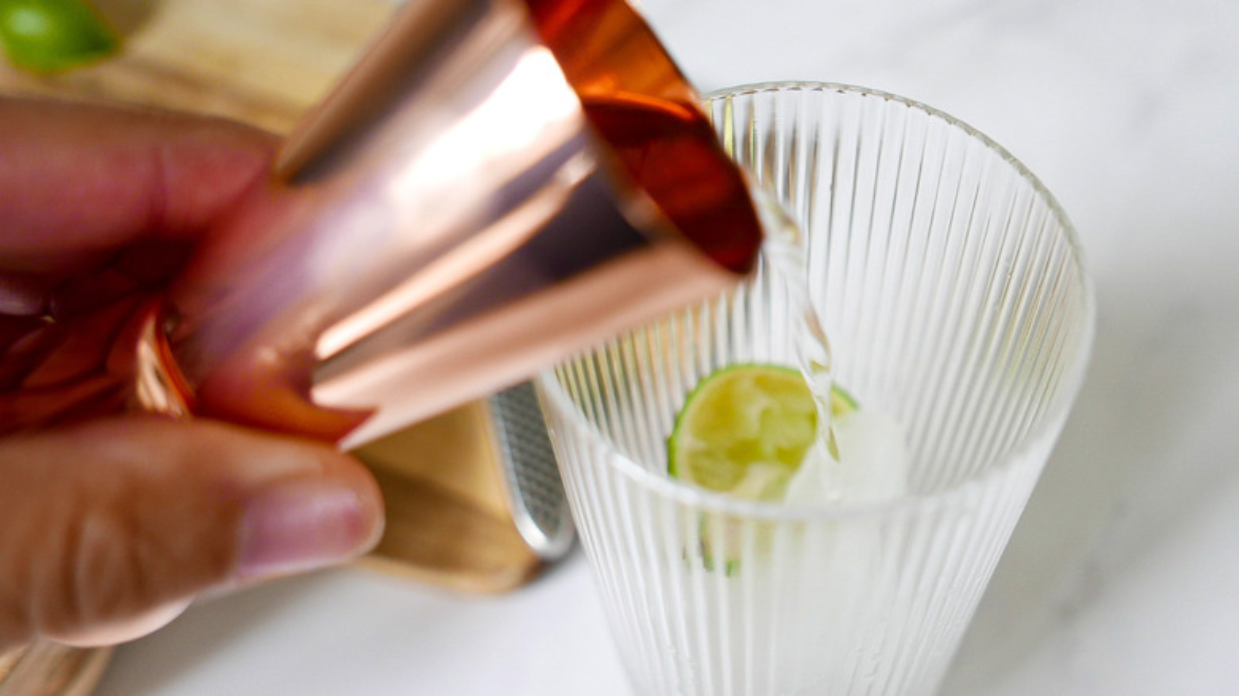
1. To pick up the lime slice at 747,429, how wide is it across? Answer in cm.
3.4 centimeters.
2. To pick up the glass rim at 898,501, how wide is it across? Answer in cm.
7.0 centimeters.
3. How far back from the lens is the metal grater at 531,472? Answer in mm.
336 millimeters.
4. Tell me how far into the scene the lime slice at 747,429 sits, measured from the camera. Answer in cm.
29.8 centimeters.
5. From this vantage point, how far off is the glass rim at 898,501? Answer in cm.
23.3 centimeters.
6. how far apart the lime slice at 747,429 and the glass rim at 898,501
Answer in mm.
67 millimeters.
